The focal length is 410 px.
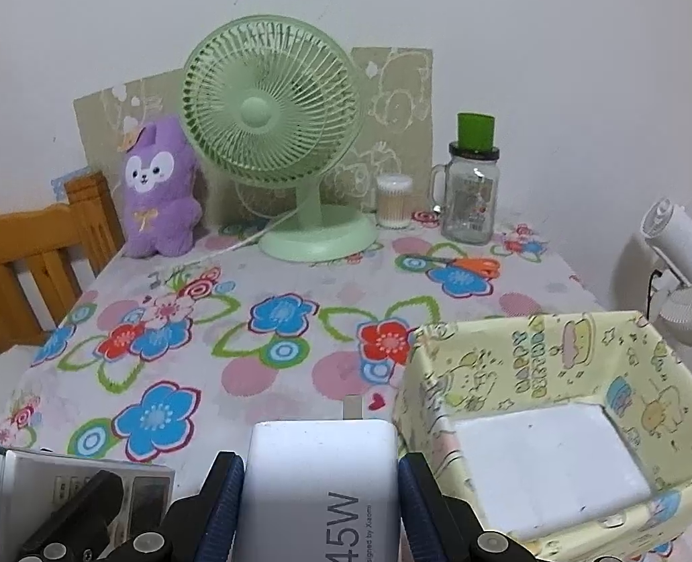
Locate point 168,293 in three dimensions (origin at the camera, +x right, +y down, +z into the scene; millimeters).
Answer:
(-230, 11, 506)

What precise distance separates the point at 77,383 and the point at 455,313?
417 millimetres

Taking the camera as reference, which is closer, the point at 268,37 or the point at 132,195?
the point at 268,37

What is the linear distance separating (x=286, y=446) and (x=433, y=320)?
1.094 feet

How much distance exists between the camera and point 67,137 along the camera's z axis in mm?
590

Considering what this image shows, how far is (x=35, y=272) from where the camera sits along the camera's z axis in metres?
0.674

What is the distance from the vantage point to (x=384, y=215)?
2.103 feet

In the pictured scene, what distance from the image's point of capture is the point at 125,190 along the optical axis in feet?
1.909

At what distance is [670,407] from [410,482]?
251mm

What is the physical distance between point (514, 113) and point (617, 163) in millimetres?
245

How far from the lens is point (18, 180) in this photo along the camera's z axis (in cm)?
60.8

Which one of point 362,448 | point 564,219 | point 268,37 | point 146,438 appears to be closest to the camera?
point 362,448

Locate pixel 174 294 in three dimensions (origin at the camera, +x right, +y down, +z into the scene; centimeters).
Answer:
(-22.1, 1.2, 50.5)

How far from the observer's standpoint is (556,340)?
272mm

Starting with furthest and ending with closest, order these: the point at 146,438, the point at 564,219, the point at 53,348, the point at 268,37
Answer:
the point at 564,219
the point at 53,348
the point at 268,37
the point at 146,438

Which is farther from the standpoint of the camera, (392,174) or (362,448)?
(392,174)

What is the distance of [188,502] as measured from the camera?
0.267 feet

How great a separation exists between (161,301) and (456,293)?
0.361 m

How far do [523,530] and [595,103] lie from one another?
28.07 inches

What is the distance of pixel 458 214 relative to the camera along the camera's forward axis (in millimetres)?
571

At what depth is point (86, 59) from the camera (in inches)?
20.78

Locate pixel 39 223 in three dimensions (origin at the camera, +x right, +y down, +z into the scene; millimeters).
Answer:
(-566, -138, 621)

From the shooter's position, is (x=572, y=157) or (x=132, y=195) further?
(x=572, y=157)
